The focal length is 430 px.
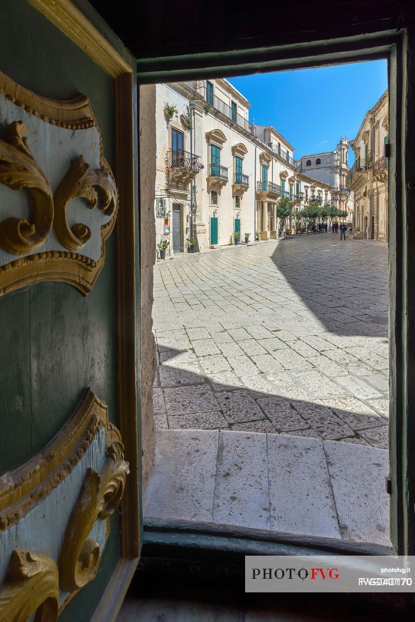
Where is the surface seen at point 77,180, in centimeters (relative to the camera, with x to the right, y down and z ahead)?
(-24, -24, 80)

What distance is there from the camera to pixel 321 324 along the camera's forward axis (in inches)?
209

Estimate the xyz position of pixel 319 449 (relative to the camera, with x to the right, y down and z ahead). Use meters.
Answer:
(0.56, 0.69, 2.15)

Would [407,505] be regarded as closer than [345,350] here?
Yes

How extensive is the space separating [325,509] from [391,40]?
1.58 m

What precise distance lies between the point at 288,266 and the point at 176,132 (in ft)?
27.0

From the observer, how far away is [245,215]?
25109 mm

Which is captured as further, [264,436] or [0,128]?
[264,436]

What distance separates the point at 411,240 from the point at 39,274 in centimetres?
95

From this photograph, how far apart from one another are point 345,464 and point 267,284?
687cm

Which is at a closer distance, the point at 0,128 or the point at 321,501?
the point at 0,128

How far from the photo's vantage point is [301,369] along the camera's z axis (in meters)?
3.68

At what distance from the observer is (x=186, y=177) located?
1717 cm

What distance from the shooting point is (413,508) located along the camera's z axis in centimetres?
121

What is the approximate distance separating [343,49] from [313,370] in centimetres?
278

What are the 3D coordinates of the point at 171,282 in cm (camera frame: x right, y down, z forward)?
(-76, -61, 914)

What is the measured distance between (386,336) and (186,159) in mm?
14005

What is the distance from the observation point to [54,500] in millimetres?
752

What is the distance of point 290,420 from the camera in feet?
8.75

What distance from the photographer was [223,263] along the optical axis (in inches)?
532

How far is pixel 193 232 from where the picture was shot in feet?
61.1

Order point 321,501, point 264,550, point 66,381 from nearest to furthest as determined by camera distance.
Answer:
point 66,381 → point 264,550 → point 321,501

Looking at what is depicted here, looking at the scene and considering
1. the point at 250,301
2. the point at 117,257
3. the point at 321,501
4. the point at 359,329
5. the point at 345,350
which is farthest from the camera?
the point at 250,301
